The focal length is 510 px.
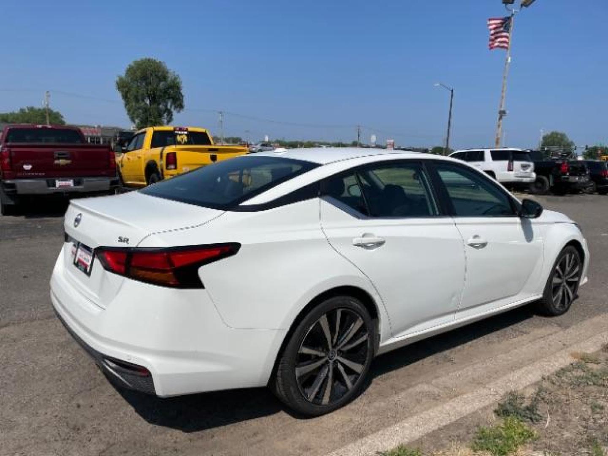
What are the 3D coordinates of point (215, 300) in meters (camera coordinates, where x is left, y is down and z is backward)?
(0.44, 0.36, -2.53)

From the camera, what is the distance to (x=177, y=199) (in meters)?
3.21

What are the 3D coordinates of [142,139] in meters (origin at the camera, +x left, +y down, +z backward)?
(3.84, -2.11, -12.02)

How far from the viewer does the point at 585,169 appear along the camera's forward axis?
22859 millimetres

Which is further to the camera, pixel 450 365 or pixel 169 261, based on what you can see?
pixel 450 365

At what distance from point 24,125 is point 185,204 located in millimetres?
10028

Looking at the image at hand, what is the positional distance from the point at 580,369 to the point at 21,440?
363 cm

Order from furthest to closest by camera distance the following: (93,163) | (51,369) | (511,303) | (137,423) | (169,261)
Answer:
(93,163)
(511,303)
(51,369)
(137,423)
(169,261)

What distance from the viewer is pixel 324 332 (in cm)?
297

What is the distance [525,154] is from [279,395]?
21.5 m

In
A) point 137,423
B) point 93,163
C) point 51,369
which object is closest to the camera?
point 137,423

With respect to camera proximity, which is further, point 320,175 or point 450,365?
point 450,365

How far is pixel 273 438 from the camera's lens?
9.30 feet

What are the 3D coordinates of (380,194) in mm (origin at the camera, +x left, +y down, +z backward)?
(-524, -230, -3467)

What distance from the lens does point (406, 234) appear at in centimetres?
335

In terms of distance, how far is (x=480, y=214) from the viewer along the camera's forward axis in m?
4.06

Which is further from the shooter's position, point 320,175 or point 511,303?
point 511,303

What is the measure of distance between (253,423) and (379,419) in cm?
75

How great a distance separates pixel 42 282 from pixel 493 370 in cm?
466

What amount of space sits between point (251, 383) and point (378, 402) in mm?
965

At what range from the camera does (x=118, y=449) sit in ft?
8.86

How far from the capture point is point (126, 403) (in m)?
3.15

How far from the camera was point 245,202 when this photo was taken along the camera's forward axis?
2873mm
